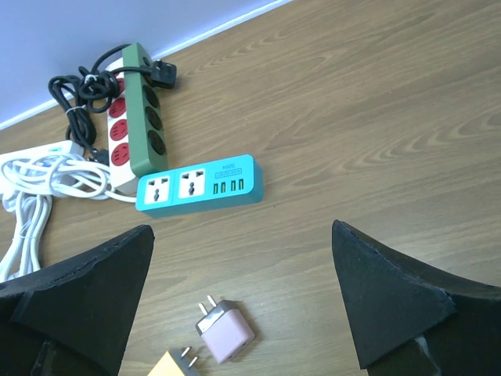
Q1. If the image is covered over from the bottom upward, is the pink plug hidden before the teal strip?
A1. yes

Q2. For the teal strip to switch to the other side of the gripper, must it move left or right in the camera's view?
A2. right

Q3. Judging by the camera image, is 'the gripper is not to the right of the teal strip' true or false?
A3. false

